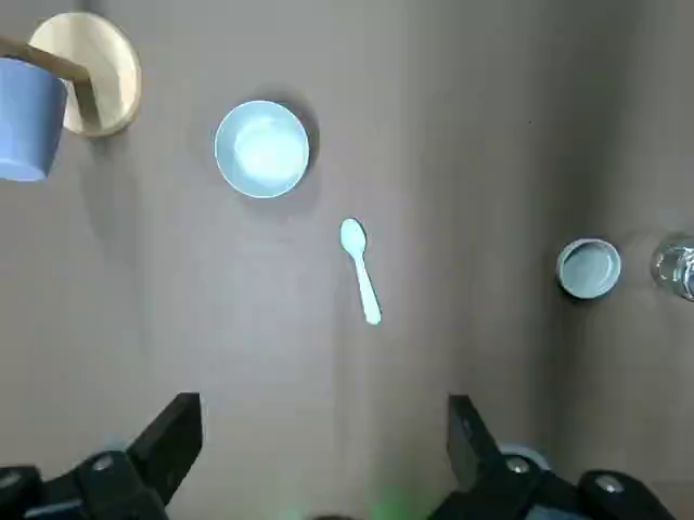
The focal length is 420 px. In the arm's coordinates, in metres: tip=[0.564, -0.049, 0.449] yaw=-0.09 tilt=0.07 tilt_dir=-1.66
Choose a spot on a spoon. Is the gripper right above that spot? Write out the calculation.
Spoon: at (352, 237)
Where the gripper would land: (348, 238)
Offset right in the image ≈ 0.006 m
Offset up in the image ≈ 0.001 m
Image right, in the arm's axes = (cos(yaw), sin(yaw)) = (cos(-0.09), sin(-0.09)) = (0.996, -0.090)
Image up, in the arm's axes = (-sin(yaw), cos(yaw)) = (0.090, 0.996)
Move = offset right * image right + offset up * image up = 0.006 * (0.996, -0.090) + 0.001 * (0.090, 0.996) = (0.006, 0.000) m
Target = tip + move = (0.564, -0.049) + (0.006, 0.000) = (0.570, -0.049) m
Distance to move = sqrt(0.006^2 + 0.000^2) = 0.006 m
Lined up (within 0.02 m)? 0.006 < 0.02, so yes
